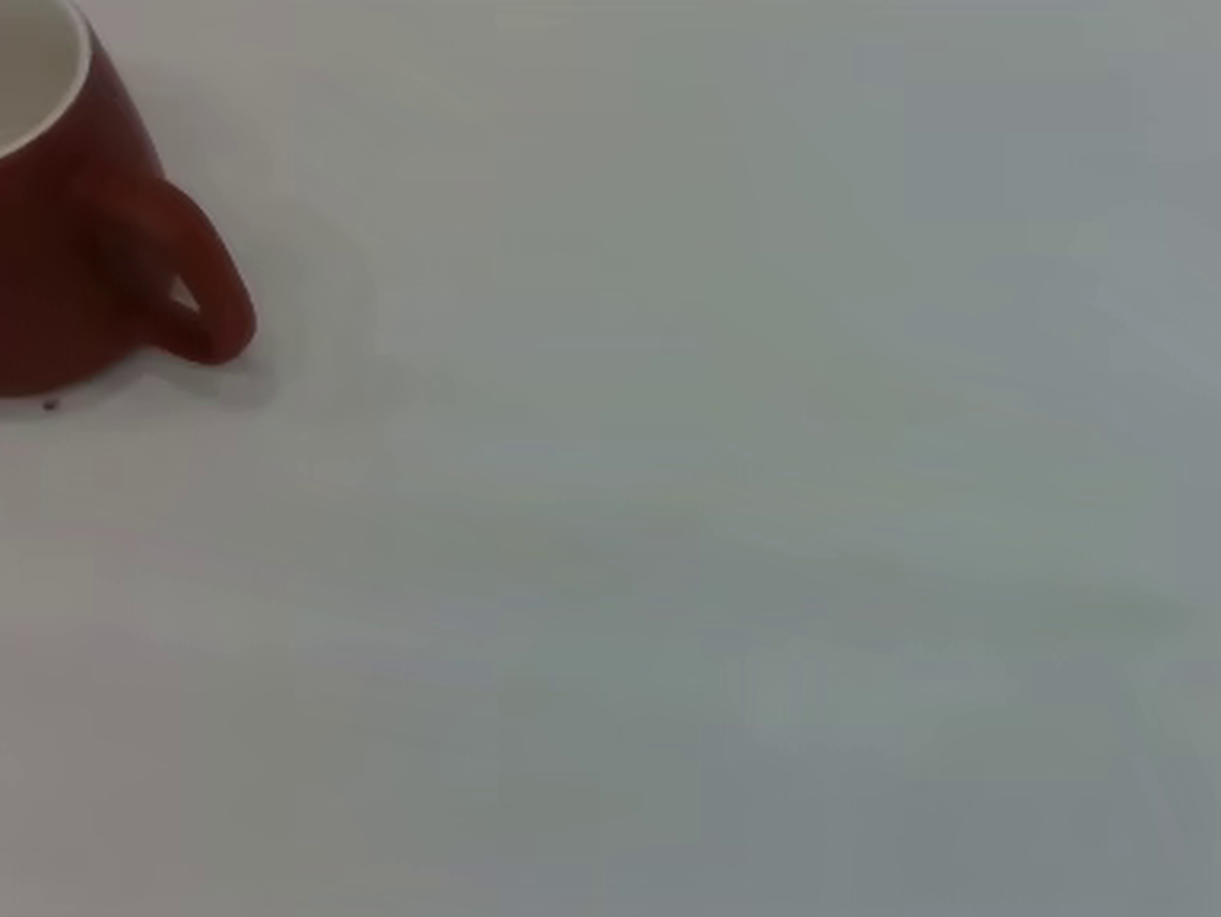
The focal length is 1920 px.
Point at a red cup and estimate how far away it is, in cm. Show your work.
Pixel: (4, 182)
Edges: (72, 4), (72, 385)
Size in the image = 385 - 4 = 381 px
Physical size ≈ 10.4 cm
Depth = focal length · physical size / size in the image = 1920 · 10.4 / 381 = 52.4 cm
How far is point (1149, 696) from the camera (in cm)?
52.9
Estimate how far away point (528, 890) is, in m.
0.488
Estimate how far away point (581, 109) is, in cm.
62.5
